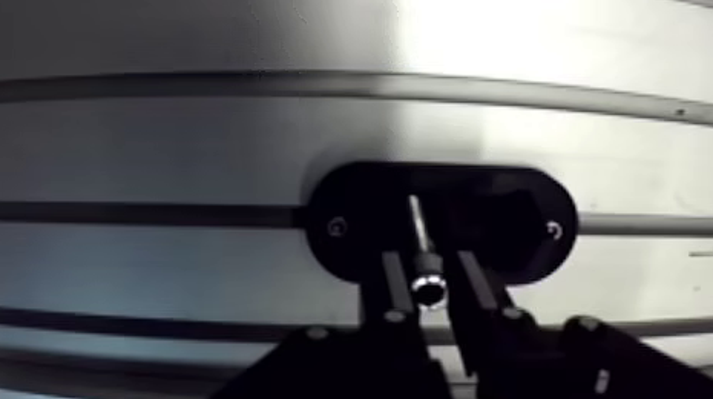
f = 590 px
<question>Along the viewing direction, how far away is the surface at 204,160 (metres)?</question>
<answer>roughly 0.212 metres</answer>
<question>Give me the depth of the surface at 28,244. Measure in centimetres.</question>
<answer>roughly 21.7 centimetres</answer>
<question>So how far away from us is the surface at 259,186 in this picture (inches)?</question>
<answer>roughly 8.5 inches</answer>
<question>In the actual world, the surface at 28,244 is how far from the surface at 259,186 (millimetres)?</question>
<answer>roughly 103 millimetres</answer>
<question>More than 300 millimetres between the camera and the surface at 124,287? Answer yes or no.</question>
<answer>no</answer>
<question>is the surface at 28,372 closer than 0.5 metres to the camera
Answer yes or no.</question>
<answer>yes</answer>
